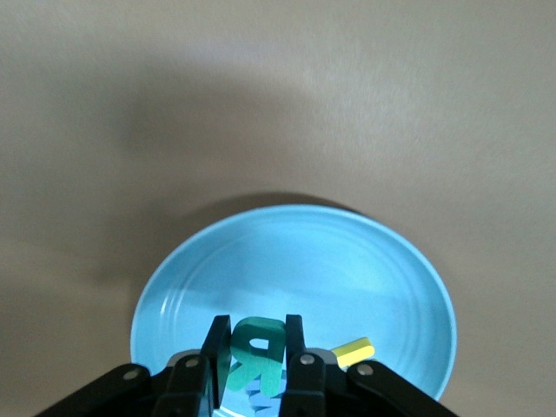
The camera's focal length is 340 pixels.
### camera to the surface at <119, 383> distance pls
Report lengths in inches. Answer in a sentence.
From the viewpoint of this photo, the surface at <119, 383> is 4.1 in away.

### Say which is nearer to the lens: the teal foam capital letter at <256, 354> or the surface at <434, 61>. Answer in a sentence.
Comparing the teal foam capital letter at <256, 354> and the surface at <434, 61>, the smaller distance from the camera belongs to the teal foam capital letter at <256, 354>.

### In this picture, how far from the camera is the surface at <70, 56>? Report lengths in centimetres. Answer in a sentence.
The surface at <70, 56> sits 17.4 cm from the camera.

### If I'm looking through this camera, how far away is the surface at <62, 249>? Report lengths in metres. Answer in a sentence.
The camera sees the surface at <62, 249> at a depth of 0.205 m.

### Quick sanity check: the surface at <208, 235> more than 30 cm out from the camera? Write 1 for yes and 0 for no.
0

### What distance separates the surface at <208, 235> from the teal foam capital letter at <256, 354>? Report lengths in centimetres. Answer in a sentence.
The surface at <208, 235> and the teal foam capital letter at <256, 354> are 6.7 cm apart.

